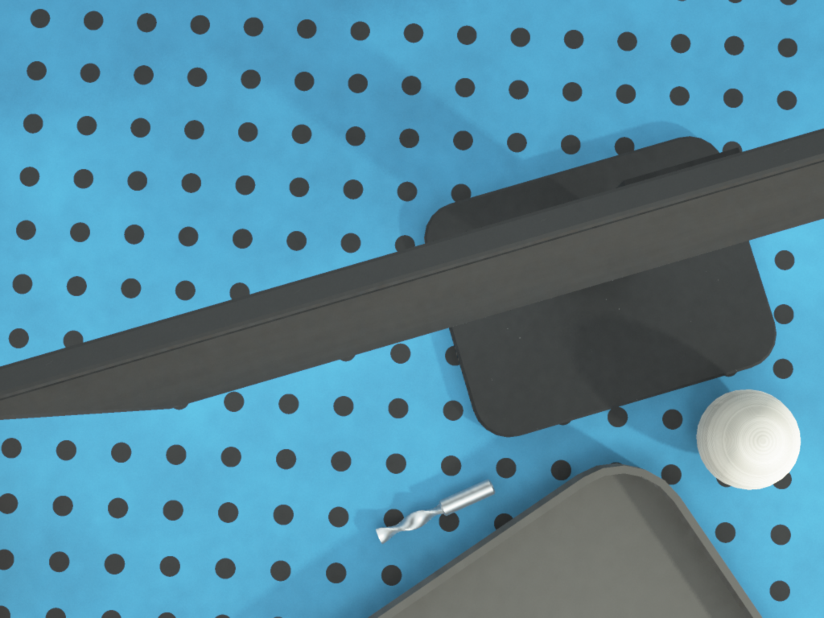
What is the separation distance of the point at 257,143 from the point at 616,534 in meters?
0.375

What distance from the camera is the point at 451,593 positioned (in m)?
0.764

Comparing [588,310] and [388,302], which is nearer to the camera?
[388,302]

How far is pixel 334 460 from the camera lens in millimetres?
774

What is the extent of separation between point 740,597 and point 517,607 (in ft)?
0.493

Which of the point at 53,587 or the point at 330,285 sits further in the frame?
the point at 53,587

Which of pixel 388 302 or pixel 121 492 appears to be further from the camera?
pixel 121 492

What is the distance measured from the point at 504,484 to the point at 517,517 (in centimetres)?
2.5

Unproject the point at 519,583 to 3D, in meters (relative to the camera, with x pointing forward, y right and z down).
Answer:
(0.765, 0.074, 0.190)

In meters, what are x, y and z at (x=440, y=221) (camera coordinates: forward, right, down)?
(0.777, 0.020, -0.061)

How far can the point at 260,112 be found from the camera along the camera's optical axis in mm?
793

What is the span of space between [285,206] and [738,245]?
0.321 metres

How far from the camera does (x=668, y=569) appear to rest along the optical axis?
765 mm

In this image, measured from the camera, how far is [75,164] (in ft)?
2.591

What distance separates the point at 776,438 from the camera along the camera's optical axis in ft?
2.329

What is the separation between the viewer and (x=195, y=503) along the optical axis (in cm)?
77.2

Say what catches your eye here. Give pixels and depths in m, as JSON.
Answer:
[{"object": "monitor", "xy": [491, 276], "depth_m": 0.384}]

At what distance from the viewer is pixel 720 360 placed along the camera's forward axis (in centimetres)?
76.9
